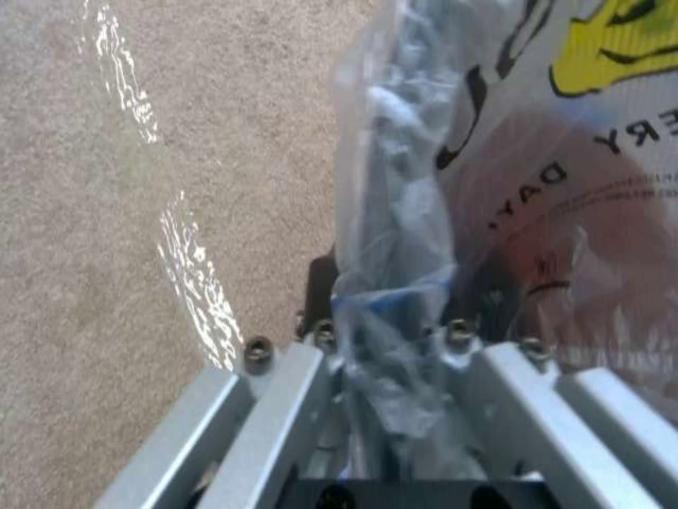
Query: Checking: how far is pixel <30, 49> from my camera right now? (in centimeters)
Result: 31.6 cm.
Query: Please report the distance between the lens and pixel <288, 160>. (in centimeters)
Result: 33.5 cm.
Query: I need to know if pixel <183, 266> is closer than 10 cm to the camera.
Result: No.
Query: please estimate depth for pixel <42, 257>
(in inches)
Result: 11.4 in.
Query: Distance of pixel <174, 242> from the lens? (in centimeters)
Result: 30.7 cm.
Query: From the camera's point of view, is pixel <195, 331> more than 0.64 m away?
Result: No.
